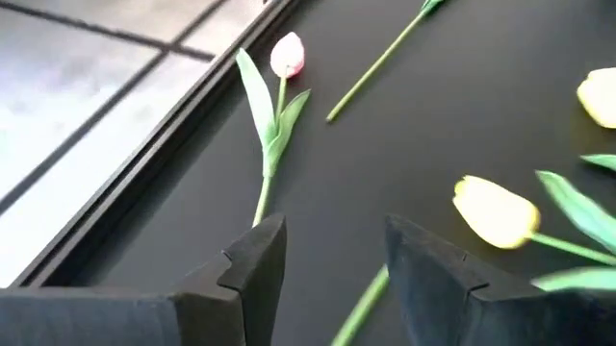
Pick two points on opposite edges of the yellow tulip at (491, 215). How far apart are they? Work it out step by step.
Real size ≈ 3.1 cm
Opposite edges: (481, 236), (505, 189)
Size in pixels = sqrt((505 - 481)^2 + (236 - 189)^2) = 53 px
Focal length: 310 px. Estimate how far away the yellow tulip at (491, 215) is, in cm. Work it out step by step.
Depth = focal length * real size / size in pixels = 310 * 3.1 / 53 = 18.1 cm
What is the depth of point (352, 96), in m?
0.278
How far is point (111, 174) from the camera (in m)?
0.231
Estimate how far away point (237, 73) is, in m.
0.302
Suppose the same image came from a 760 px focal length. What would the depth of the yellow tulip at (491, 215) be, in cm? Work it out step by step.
Depth = focal length * real size / size in pixels = 760 * 3.1 / 53 = 44.5 cm
